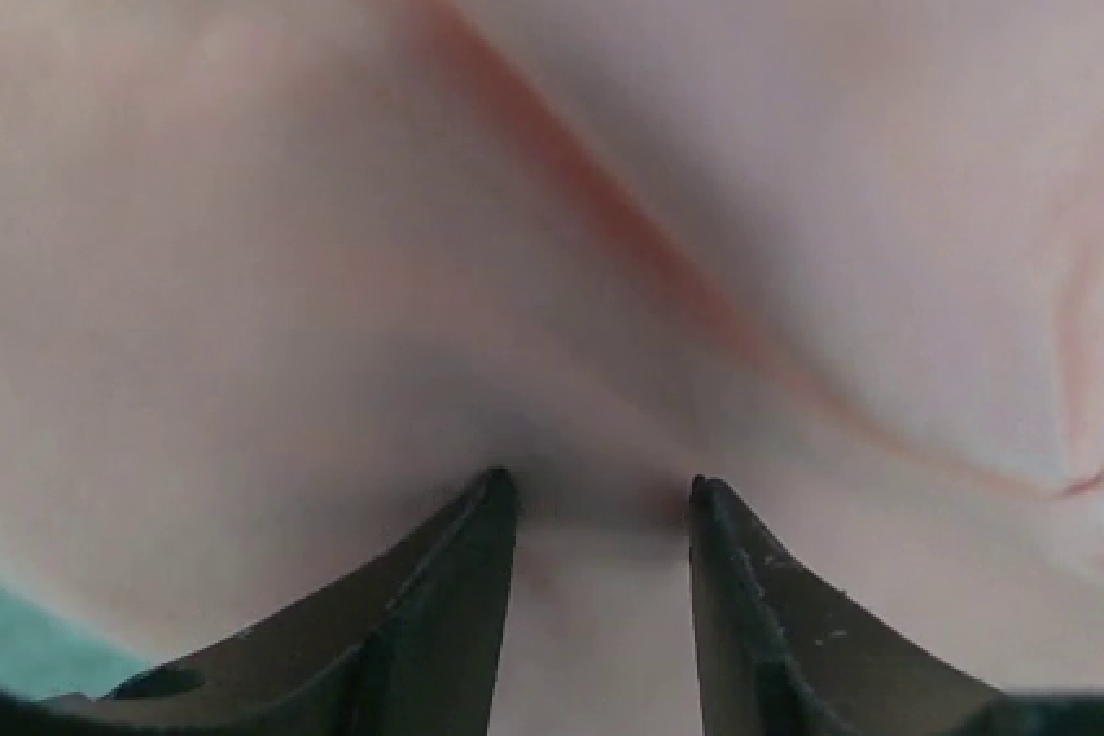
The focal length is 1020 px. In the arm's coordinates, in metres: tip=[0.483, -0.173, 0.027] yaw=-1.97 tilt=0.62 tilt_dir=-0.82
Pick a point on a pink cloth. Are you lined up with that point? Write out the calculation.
Pink cloth: pixel (923, 143)
Where the gripper would land, going straight down: (581, 476)
Offset right in the image ≈ 0.052 m
Offset up in the image ≈ 0.049 m
Image right, in the arm's axes = (cos(yaw), sin(yaw)) = (cos(-1.97), sin(-1.97)) = (-0.389, -0.921)
Image up, in the arm's axes = (-sin(yaw), cos(yaw)) = (0.921, -0.389)
Move = offset right · image right + offset up · image up = 0.052 · (-0.389, -0.921) + 0.049 · (0.921, -0.389) = (0.025, -0.067) m
Goal = tip + move = (0.483, -0.173) + (0.025, -0.067) = (0.508, -0.240) m
Length of the move = √(0.025² + (-0.067)²) = 0.072 m
Lined up (within 0.02 m)? 0.072 ≥ 0.02, so no
